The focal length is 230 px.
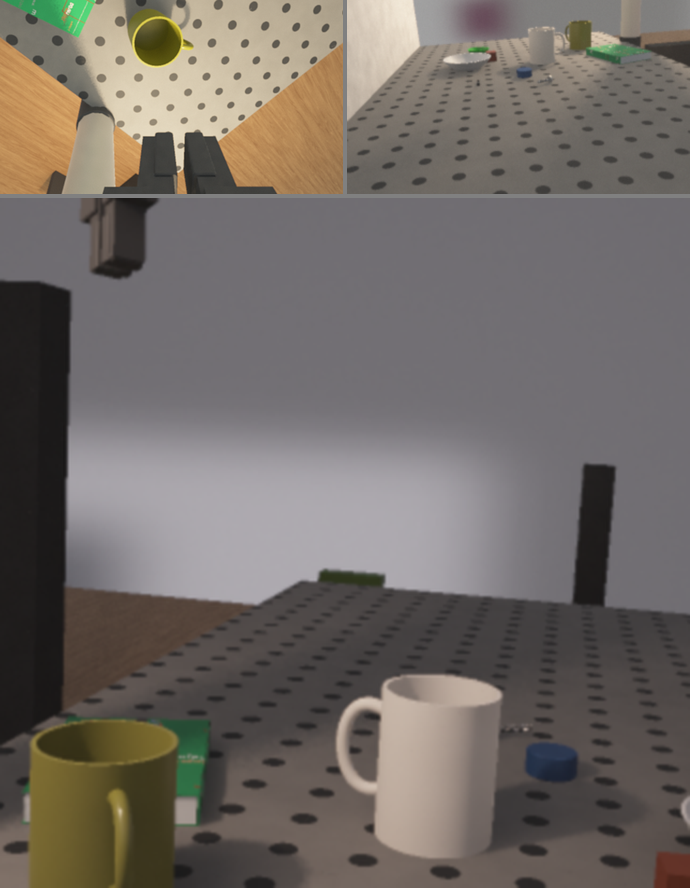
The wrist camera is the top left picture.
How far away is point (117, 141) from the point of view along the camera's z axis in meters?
1.452

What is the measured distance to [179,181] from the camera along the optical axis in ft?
5.743

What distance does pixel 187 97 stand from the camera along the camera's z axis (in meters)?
0.580

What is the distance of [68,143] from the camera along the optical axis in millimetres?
1370

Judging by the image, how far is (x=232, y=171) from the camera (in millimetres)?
1842

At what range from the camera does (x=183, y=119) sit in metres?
0.609

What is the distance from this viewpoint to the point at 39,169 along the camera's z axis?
1.405m

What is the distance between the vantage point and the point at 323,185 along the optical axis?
222.7 centimetres

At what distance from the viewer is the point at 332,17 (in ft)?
1.888
